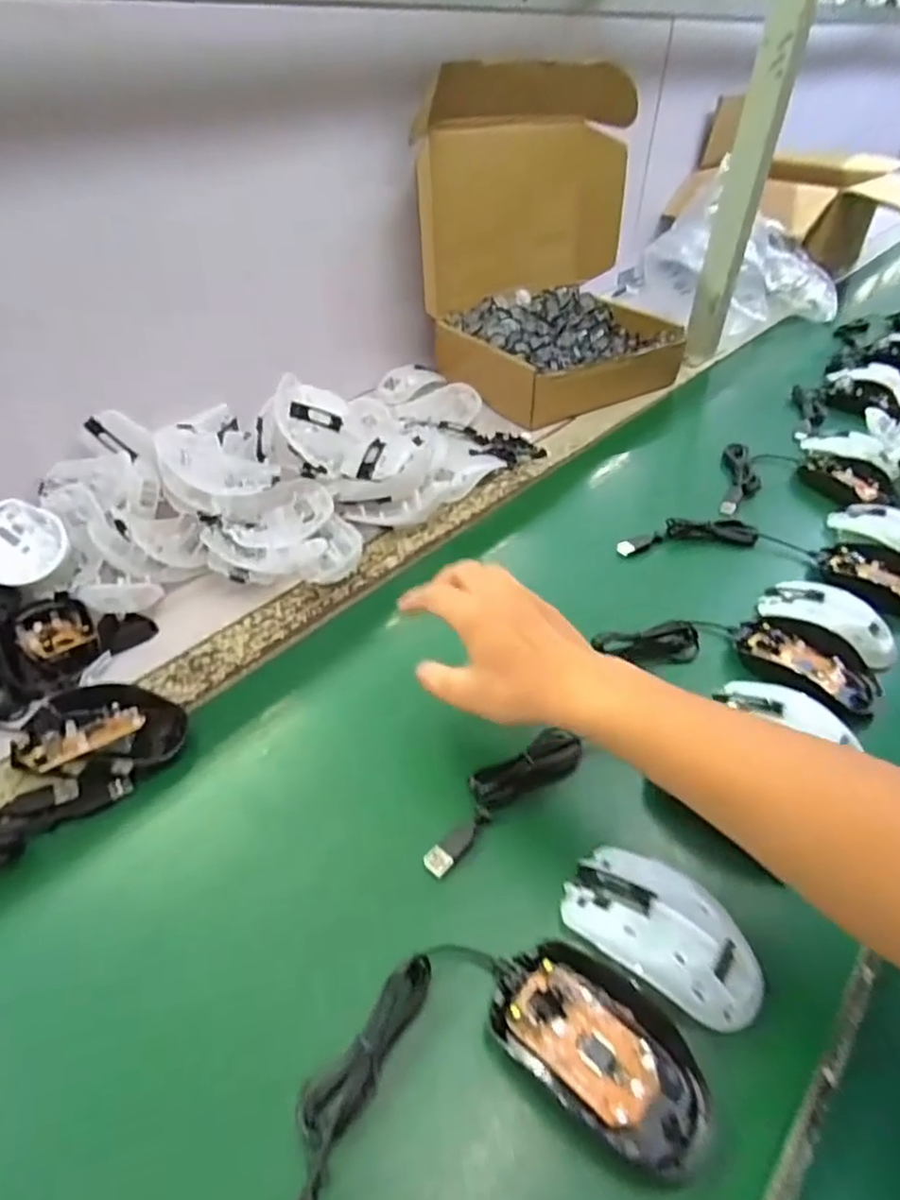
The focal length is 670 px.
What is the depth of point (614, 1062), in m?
0.30
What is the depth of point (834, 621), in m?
0.52
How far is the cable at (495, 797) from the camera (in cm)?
41.7
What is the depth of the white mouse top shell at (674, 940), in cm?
34.7
